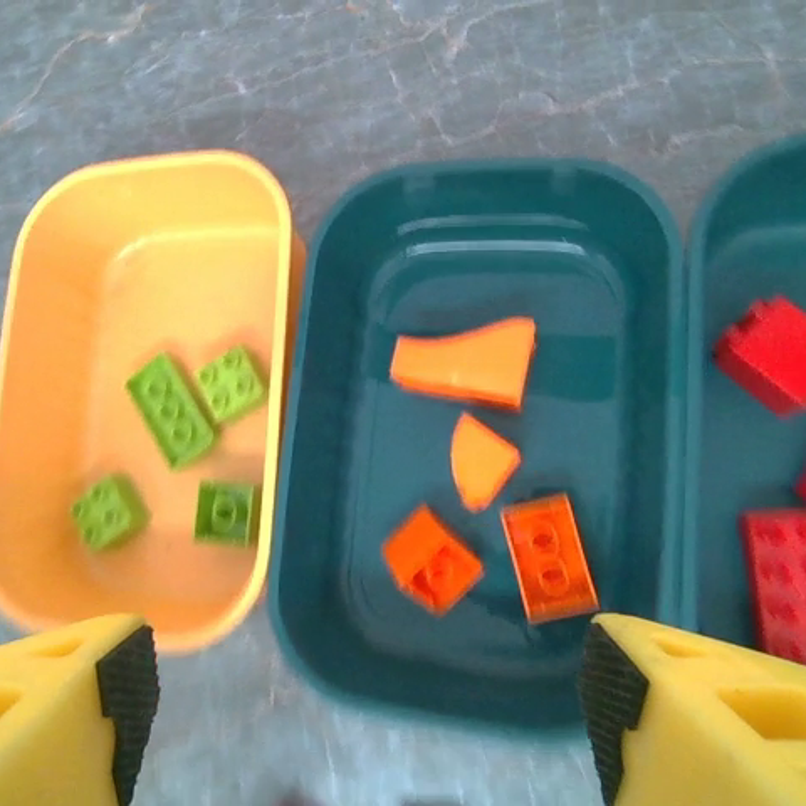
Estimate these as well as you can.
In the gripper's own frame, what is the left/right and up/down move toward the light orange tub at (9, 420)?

Left 19.2 centimeters, then down 9.1 centimeters.

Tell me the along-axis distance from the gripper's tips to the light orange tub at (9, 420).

24.0 centimeters.

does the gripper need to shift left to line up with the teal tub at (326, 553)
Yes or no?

Yes.

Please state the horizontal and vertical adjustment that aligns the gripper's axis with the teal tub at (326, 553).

Left 2.0 centimeters, then down 14.3 centimeters.

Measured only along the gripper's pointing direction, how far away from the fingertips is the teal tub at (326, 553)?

19.5 centimeters.

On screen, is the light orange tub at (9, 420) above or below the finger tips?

Above.

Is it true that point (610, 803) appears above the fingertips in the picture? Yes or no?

No.

